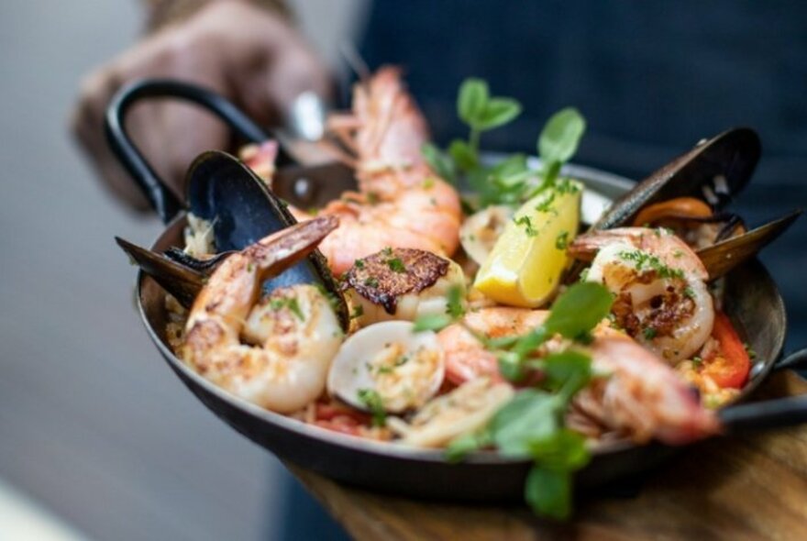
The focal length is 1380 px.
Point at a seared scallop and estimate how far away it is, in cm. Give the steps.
Position in the image: (402, 285)
Edge pixels: (346, 292), (464, 277)
Apparent size = sqrt((464 - 346)^2 + (292 - 277)^2) = 119 px
True size: about 4.4 cm
Distance from the camera = focal length * true size / apparent size = 1380 * 4.4 / 119 = 51.0 cm
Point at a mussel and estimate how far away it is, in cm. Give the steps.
Position in the image: (231, 230)
Edge pixels: (117, 239), (325, 259)
Apparent size = sqrt((325 - 117)^2 + (259 - 239)^2) = 209 px
True size: about 8.0 cm
Distance from the camera = focal length * true size / apparent size = 1380 * 8.0 / 209 = 52.8 cm
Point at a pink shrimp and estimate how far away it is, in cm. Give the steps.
Position in the image: (608, 395)
Edge pixels: (443, 329), (718, 425)
Apparent size = sqrt((718 - 443)^2 + (425 - 329)^2) = 291 px
True size: about 9.3 cm
Distance from the camera = focal length * true size / apparent size = 1380 * 9.3 / 291 = 44.1 cm
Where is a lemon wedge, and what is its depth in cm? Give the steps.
Position in the image: (533, 248)
Edge pixels: (499, 302), (575, 181)
Apparent size = sqrt((575 - 499)^2 + (302 - 181)^2) = 143 px
True size: about 5.5 cm
Distance from the camera = focal length * true size / apparent size = 1380 * 5.5 / 143 = 53.1 cm
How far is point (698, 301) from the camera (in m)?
0.504
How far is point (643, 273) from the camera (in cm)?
50.0
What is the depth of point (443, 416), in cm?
44.7
